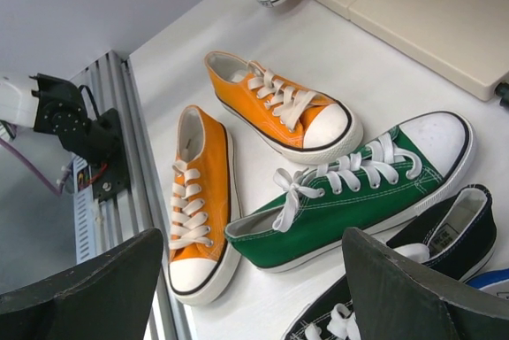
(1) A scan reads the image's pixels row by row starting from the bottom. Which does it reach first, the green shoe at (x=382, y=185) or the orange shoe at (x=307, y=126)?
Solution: the green shoe
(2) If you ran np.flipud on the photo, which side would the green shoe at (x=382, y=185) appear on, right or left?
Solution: right
